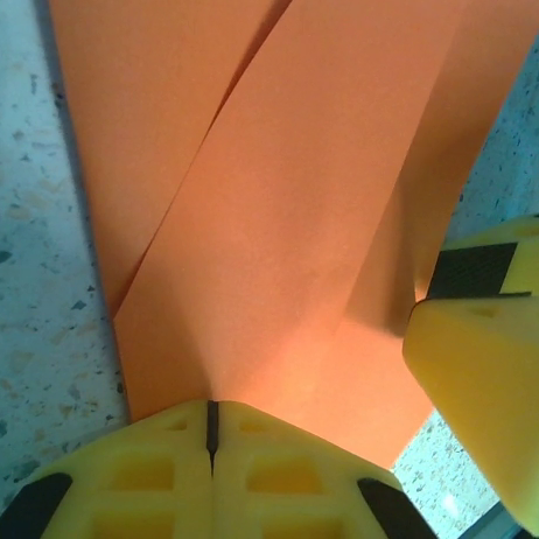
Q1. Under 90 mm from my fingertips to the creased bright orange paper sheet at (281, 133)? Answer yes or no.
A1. yes

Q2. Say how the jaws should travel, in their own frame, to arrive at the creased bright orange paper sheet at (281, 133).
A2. right 12 mm, up 55 mm and forward 17 mm

